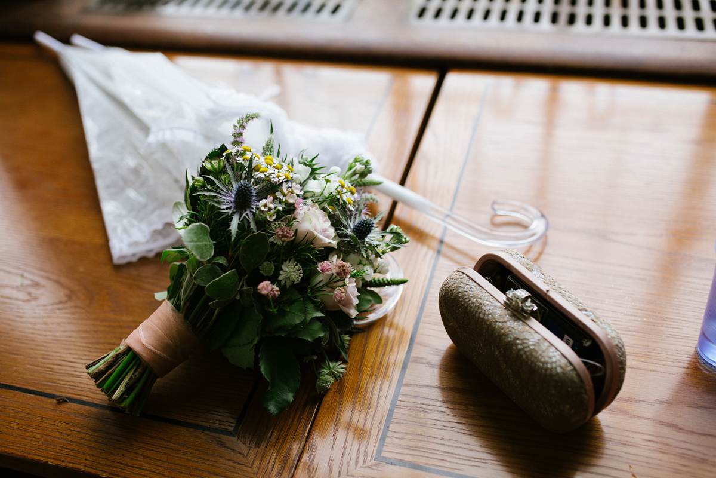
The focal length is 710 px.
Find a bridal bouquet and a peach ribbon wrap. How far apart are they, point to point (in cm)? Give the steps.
Bridal bouquet: at (261, 273), depth ≈ 61.2 cm
Peach ribbon wrap: at (163, 340), depth ≈ 61.8 cm
Gap in the image plane ≈ 10.3 cm
Depth gap = 61.8 − 61.2 = 0.6 cm
Distance = √(gap in the image plane² + depth gap²) = √(10.3² + 0.6²) = 10.3 cm
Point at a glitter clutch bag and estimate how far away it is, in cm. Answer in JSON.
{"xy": [533, 340], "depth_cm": 55.3}
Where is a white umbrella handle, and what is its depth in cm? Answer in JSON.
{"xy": [468, 226], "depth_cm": 76.7}
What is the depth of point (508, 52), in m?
0.983
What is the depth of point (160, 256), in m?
0.794
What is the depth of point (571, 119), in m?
0.893
